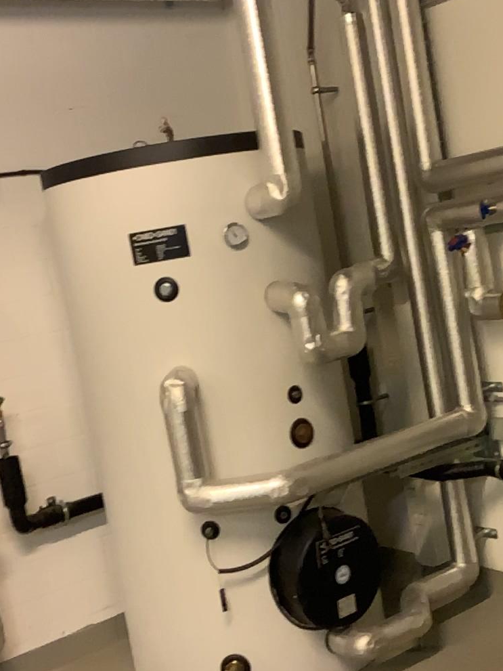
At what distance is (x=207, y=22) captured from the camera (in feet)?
16.3

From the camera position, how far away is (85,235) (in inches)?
147

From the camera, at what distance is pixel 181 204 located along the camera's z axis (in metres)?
3.64

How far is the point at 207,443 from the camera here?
3719mm

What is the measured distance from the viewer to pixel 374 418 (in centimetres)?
451

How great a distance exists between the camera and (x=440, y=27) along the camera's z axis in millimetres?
3975

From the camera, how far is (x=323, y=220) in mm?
4544

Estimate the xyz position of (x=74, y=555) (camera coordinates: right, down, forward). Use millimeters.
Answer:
(-735, 921, 4604)

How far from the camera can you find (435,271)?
4139 millimetres

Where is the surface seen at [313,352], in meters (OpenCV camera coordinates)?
(0.22, 0.06, 3.81)

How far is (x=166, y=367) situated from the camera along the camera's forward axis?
3.66 meters

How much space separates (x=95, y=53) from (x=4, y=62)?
427 mm

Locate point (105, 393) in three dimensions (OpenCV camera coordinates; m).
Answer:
(-0.51, 0.20, 3.83)
